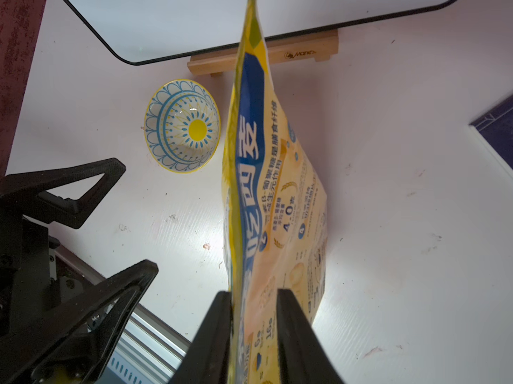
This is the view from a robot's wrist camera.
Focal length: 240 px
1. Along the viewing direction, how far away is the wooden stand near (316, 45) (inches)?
10.7 inches
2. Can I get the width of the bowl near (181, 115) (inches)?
4.3 inches
